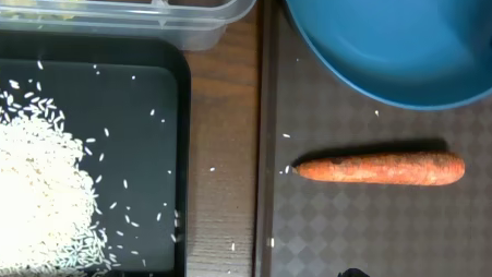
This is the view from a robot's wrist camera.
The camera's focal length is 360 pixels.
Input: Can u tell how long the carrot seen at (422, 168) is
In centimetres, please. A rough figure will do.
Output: 13 cm
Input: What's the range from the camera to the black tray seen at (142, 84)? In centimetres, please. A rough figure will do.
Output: 26 cm
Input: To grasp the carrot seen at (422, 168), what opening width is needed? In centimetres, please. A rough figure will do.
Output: 2 cm
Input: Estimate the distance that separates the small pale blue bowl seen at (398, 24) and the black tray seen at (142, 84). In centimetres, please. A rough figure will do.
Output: 21 cm
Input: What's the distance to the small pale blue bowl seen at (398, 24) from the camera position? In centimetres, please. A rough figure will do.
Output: 28 cm
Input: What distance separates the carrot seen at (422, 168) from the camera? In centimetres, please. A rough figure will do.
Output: 26 cm
